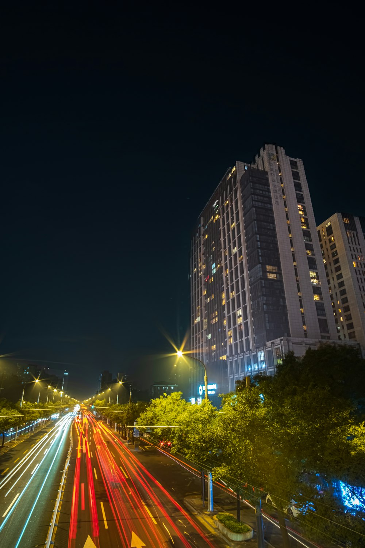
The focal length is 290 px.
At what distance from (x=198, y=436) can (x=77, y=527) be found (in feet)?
37.8

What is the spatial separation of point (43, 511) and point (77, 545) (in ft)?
27.2

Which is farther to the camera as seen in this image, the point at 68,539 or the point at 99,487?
the point at 99,487

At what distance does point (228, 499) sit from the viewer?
1156 inches

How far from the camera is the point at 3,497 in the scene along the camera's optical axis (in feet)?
94.8

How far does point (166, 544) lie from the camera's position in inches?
774

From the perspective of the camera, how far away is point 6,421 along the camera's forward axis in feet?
169

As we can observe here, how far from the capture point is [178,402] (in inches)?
1609

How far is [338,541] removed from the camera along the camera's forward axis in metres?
13.6

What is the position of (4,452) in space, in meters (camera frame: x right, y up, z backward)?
(-33.44, -33.58, -54.06)

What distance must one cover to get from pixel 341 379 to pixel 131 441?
5236cm

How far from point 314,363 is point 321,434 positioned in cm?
2625

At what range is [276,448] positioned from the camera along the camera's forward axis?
54.6 ft

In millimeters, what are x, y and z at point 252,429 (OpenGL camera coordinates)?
(4341, -9572, -17734)

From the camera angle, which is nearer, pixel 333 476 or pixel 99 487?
pixel 333 476

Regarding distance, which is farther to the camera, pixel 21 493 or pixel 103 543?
pixel 21 493

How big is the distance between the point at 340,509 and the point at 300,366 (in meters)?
31.3

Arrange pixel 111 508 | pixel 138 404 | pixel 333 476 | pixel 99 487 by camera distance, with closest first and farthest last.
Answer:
1. pixel 333 476
2. pixel 111 508
3. pixel 99 487
4. pixel 138 404

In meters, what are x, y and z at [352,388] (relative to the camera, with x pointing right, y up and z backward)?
(21.17, -14.24, -35.84)

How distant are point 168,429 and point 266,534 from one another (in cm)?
1683

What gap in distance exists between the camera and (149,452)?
54656mm

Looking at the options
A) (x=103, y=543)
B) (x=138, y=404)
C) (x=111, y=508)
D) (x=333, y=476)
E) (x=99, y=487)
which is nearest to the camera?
(x=333, y=476)

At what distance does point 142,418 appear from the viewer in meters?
50.0
